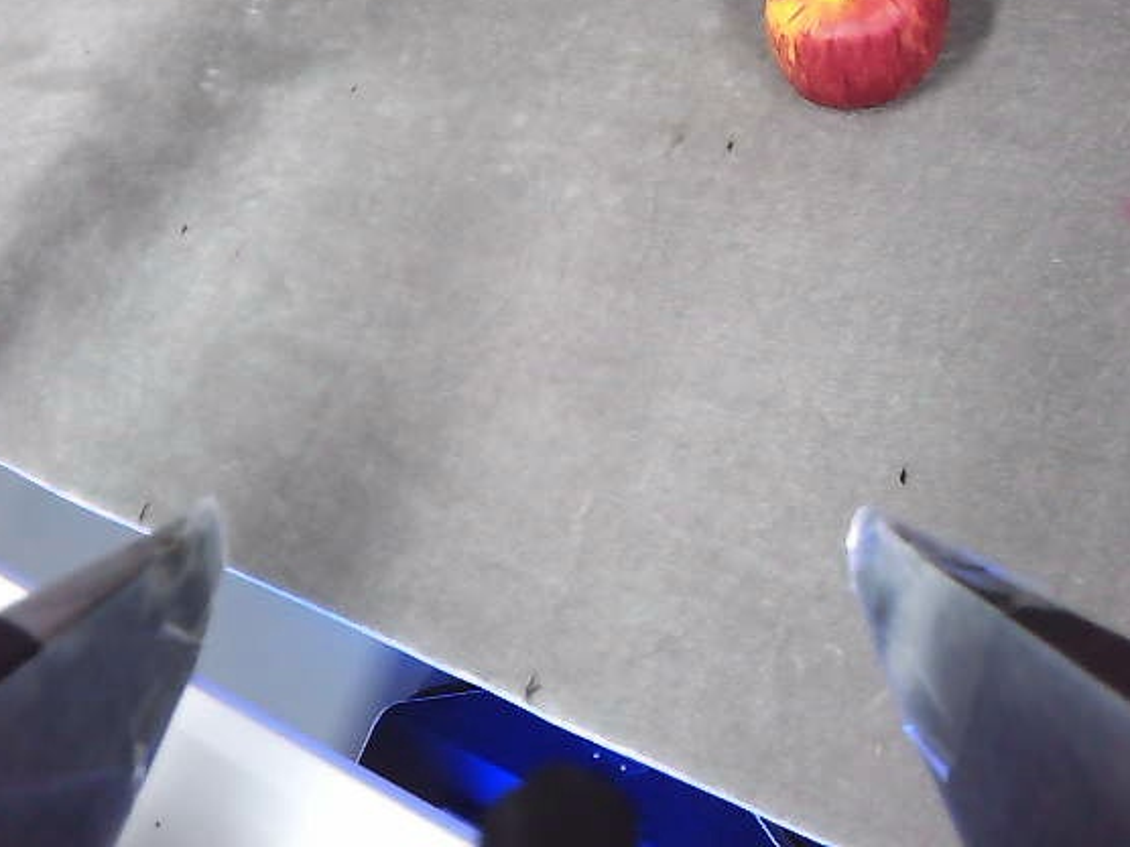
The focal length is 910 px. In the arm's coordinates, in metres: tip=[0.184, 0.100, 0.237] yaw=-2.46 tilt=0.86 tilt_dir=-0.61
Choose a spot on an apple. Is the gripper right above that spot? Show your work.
Apple: pixel (856, 13)
Going straight down, the gripper lands at: (731, 688)
Error right in the picture ≈ 0.074 m
Error up in the picture ≈ 0.231 m
Picture right, in the arm's axes = (cos(yaw), sin(yaw)) = (cos(-2.46), sin(-2.46)) = (-0.777, -0.630)
Picture up, in the arm's axes = (-sin(yaw), cos(yaw)) = (0.630, -0.777)
Move = error right · picture right + error up · picture up = 0.074 · (-0.777, -0.630) + 0.231 · (0.630, -0.777) = (0.088, -0.226) m
New position = tip + move = (0.184, 0.100) + (0.088, -0.226) = (0.272, -0.126) m
Length of the move = √(0.088² + (-0.226)²) = 0.243 m
Lined up (within 0.02 m)? 0.243 ≥ 0.02, so no
